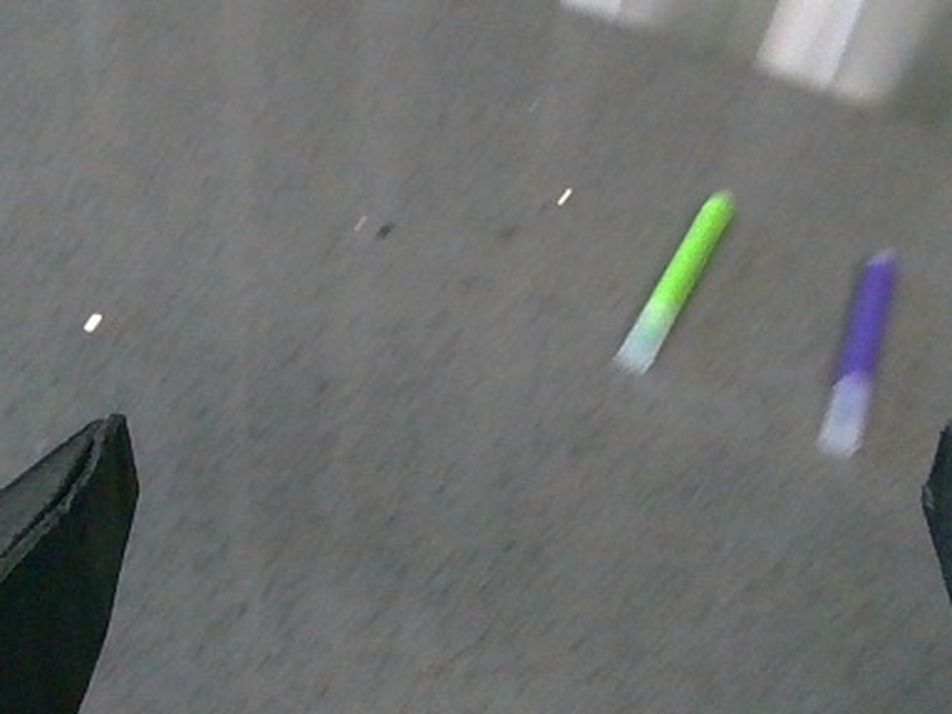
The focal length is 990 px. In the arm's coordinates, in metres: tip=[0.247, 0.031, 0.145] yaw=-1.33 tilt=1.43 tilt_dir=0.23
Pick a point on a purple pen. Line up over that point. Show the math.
Purple pen: pixel (859, 350)
Spot straight below the gripper: below the image
Offset right in the image ~ 0.223 m
Offset up in the image ~ 0.278 m
Image right, in the arm's axes = (cos(yaw), sin(yaw)) = (cos(-1.33), sin(-1.33)) = (0.238, -0.971)
Image up, in the arm's axes = (-sin(yaw), cos(yaw)) = (0.971, 0.238)
Move = offset right * image right + offset up * image up = 0.223 * (0.238, -0.971) + 0.278 * (0.971, 0.238) = (0.323, -0.150) m
Goal = tip + move = (0.247, 0.031) + (0.323, -0.150) = (0.570, -0.119) m
Length of the move = sqrt(0.323**2 + (-0.150)**2) = 0.356 m
Lined up before the move (within 0.02 m)? 0.356 >= 0.02, so no
